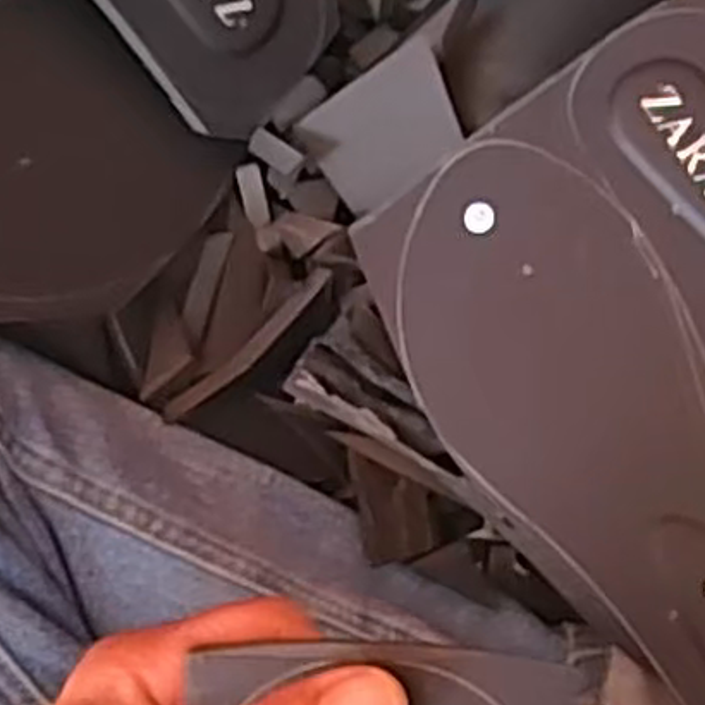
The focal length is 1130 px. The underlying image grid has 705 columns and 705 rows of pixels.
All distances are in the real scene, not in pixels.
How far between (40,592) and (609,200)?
0.238m

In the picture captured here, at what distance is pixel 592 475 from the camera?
15.77 inches

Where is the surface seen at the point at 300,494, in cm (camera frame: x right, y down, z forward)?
(-1.9, 5.6, 44.3)

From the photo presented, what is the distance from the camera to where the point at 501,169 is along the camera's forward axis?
424 mm

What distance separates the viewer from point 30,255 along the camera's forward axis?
1.316 feet

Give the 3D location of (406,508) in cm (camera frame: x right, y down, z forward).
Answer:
(2.2, 6.1, 44.3)

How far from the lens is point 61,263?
40.8cm

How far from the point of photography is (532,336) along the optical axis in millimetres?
415

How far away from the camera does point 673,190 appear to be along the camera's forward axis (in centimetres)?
40.7

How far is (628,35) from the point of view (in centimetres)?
41.8

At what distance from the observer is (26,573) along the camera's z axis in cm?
36.4

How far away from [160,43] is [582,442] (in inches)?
8.14

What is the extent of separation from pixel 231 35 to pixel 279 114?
0.034 m

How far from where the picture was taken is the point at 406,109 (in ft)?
1.438

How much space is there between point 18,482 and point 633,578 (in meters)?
0.209

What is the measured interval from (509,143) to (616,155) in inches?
1.58

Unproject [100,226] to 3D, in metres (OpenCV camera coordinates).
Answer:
(-0.087, -0.044, 0.415)
